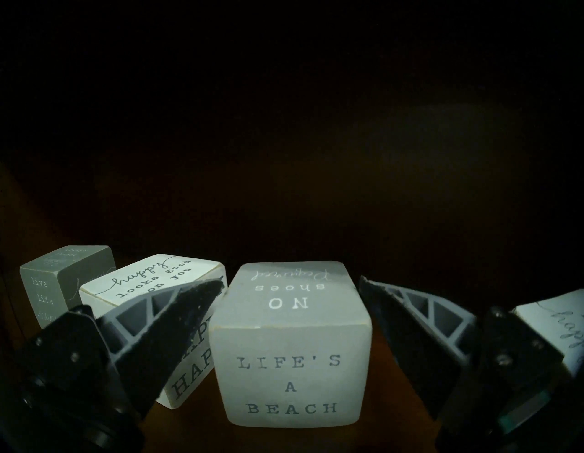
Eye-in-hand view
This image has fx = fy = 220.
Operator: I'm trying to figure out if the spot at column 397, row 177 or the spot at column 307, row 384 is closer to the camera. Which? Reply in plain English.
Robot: Of the two, the spot at column 397, row 177 and the spot at column 307, row 384, the one nearest the camera is the spot at column 307, row 384.
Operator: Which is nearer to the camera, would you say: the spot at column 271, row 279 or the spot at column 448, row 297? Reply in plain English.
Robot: From the camera's viewpoint, the closer of the spot at column 271, row 279 and the spot at column 448, row 297 is the spot at column 271, row 279.
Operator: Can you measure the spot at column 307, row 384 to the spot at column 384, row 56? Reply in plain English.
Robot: The distance from the spot at column 307, row 384 to the spot at column 384, row 56 is 12.0 in.
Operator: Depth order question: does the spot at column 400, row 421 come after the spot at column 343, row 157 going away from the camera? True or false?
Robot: false
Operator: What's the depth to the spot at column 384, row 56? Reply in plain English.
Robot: As far as I can tell, the spot at column 384, row 56 is 8.6 in from the camera.
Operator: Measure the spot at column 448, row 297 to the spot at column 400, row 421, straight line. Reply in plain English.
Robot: The real-world distance between the spot at column 448, row 297 and the spot at column 400, row 421 is approximately 7.3 in.
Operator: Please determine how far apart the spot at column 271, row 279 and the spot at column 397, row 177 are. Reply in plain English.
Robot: Taking depth into account, the spot at column 271, row 279 and the spot at column 397, row 177 are 7.5 in apart.
